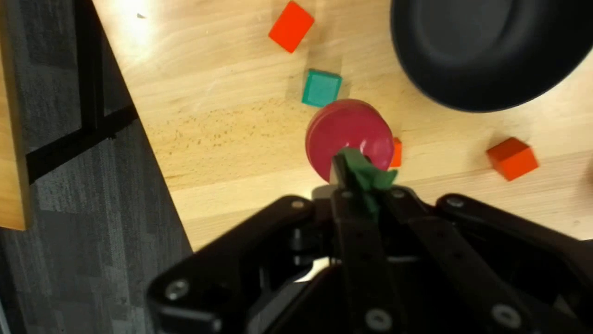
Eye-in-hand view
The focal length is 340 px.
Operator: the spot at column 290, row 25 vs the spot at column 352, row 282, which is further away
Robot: Seen from the camera, of the spot at column 290, row 25 and the spot at column 352, row 282 the further one is the spot at column 290, row 25.
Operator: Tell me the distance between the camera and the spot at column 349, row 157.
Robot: From the lens, the spot at column 349, row 157 is about 164 millimetres away.
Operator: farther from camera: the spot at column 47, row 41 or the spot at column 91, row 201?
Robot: Between the spot at column 47, row 41 and the spot at column 91, row 201, the greater distance from the camera belongs to the spot at column 91, row 201.
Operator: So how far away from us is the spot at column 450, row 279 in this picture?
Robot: From the lens, the spot at column 450, row 279 is about 77 millimetres away.
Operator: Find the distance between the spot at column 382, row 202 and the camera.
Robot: The range from the camera to the spot at column 382, row 202 is 125 millimetres.
